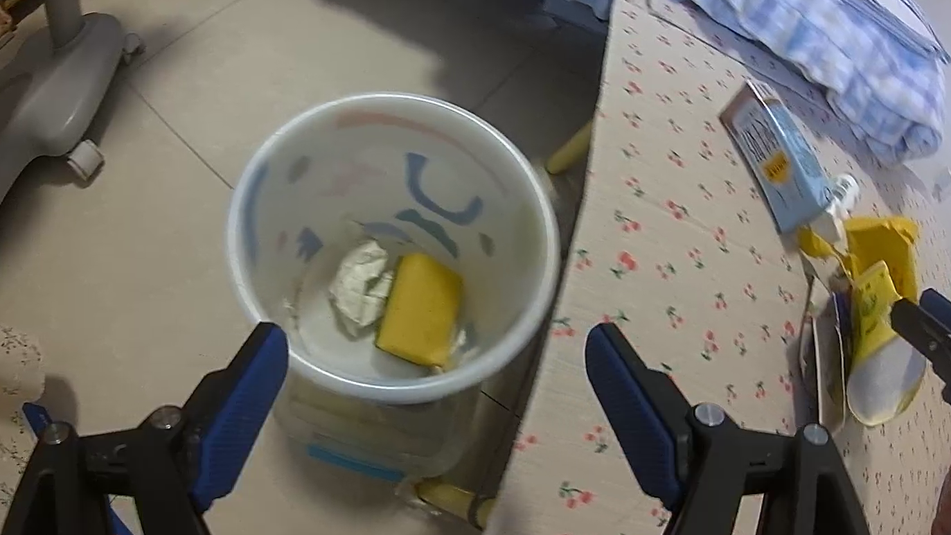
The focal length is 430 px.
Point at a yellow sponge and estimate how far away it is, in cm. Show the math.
Pixel: (424, 301)
Endpoints: (408, 360), (438, 262)
Size in pixels = sqrt((438 - 408)^2 + (360 - 262)^2) = 102 px
Real size ≈ 8.8 cm
Depth = focal length * real size / size in pixels = 430 * 8.8 / 102 = 37.1 cm
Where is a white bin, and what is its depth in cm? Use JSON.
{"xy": [401, 169], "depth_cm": 32.6}
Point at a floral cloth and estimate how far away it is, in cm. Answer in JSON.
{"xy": [678, 253], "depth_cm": 23.5}
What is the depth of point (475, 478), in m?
0.43
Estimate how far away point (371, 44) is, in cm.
74.0
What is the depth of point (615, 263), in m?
0.23
